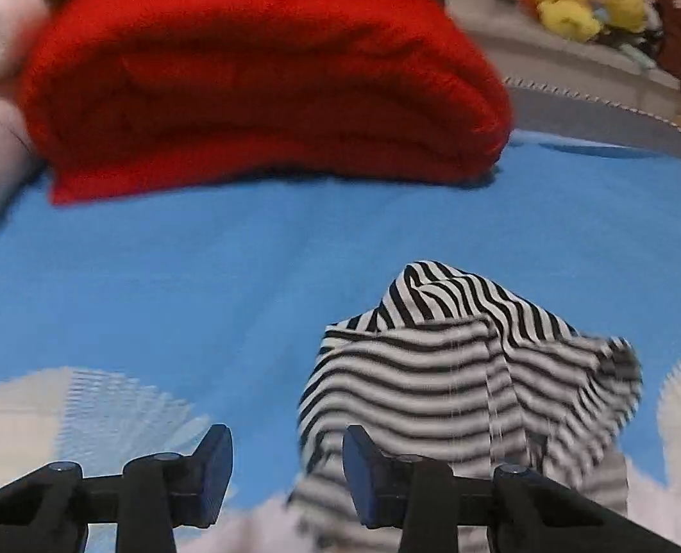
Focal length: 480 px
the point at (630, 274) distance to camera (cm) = 48.8
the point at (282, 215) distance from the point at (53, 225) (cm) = 26.2
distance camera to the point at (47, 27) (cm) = 42.7
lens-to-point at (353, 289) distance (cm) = 42.3
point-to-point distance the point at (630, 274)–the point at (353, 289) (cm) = 33.9
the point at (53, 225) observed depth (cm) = 46.5
